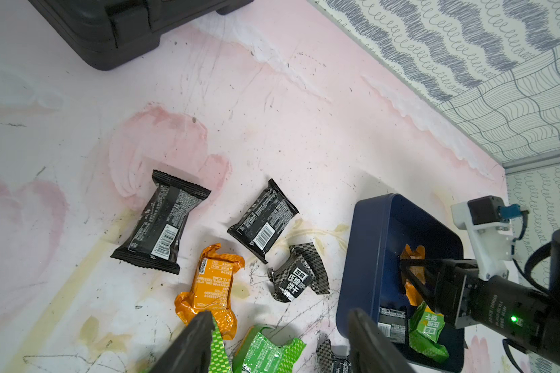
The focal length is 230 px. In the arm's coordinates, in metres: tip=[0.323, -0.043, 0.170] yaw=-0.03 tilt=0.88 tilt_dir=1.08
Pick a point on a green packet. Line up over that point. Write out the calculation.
Green packet: at (426, 326)
Going straight down, the gripper lands at: (211, 292)
Gap right in the picture ≈ 0.317 m
Gap up in the picture ≈ -0.059 m
Picture right, in the arm's axes = (cos(yaw), sin(yaw)) = (cos(-0.03), sin(-0.03)) = (1.000, -0.030)
Picture up, in the arm's axes = (-sin(yaw), cos(yaw)) = (0.030, 1.000)
Move = gap right · picture right + gap up · picture up = 0.317 · (1.000, -0.030) + (-0.059) · (0.030, 1.000) = (0.315, -0.069) m
Goal = tip + move = (0.323, -0.043) + (0.315, -0.069) = (0.638, -0.112) m
Distance to move = √(0.315² + (-0.069)²) = 0.322 m
Lined up before the move (within 0.02 m)? 0.322 ≥ 0.02, so no
